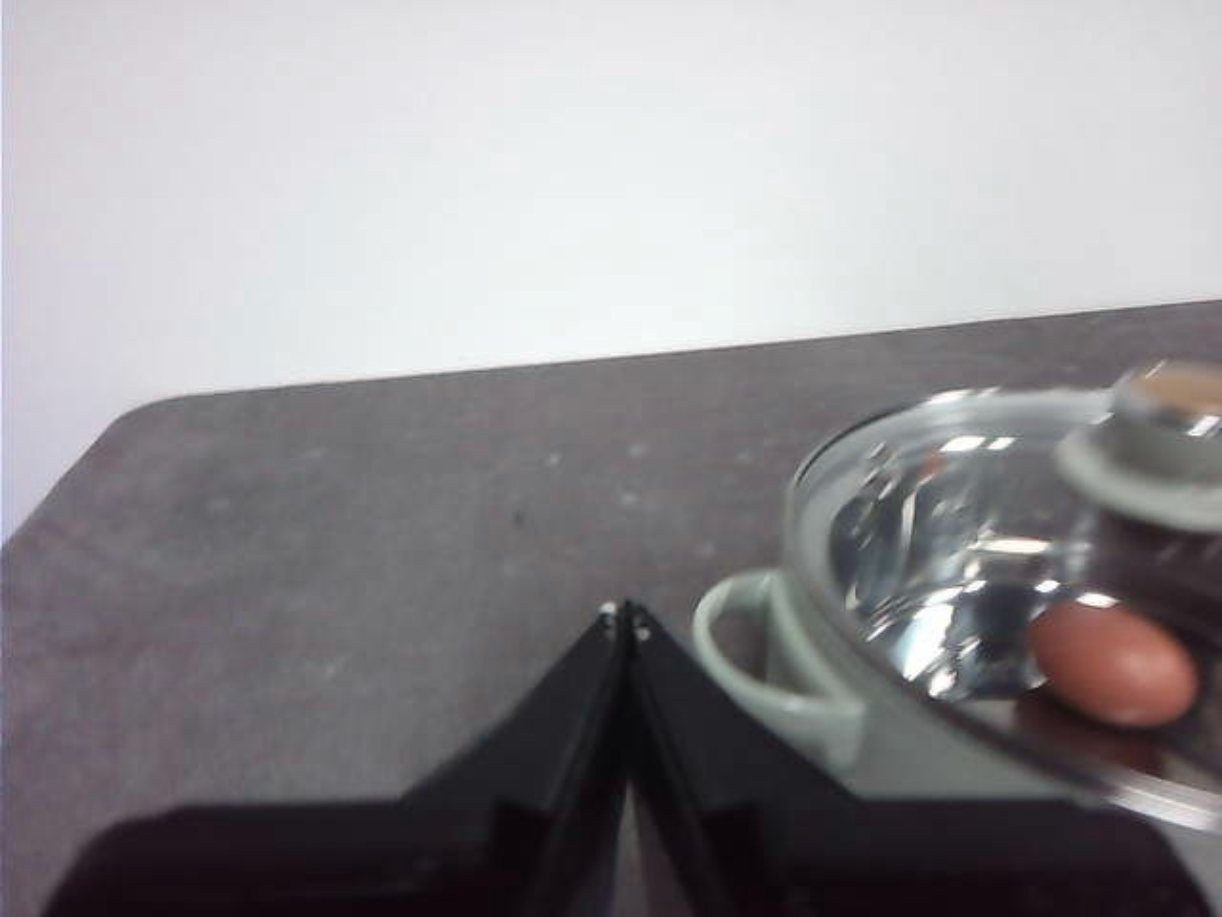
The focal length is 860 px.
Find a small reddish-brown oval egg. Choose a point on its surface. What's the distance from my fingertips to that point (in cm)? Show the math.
Where the fingertips would meet: pixel (624, 634), depth ≈ 13.3 cm
Small reddish-brown oval egg: pixel (1117, 661), depth ≈ 33.8 cm
Ahead = object depth − fingertip depth = 33.8 − 13.3 = 20.5 cm
Right of the fingertips ≈ 19.1 cm
Down from the fingertips ≈ 5.2 cm
Distance = √(ahead² + right² + down²) = √(20.5² + 19.1² + 5.2²) = 28.5 cm
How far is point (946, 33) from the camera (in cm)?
72.1
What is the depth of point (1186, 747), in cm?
33.4
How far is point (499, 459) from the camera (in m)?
0.641
